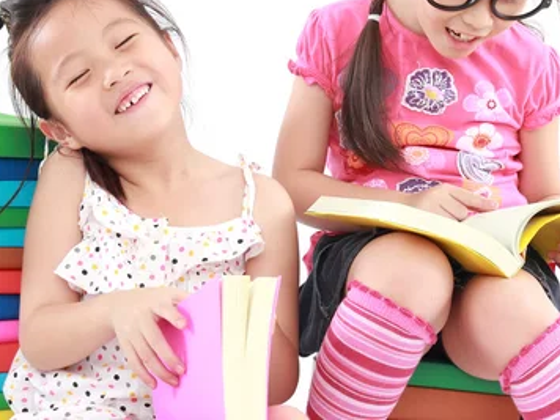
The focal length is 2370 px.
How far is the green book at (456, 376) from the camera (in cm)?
242.5
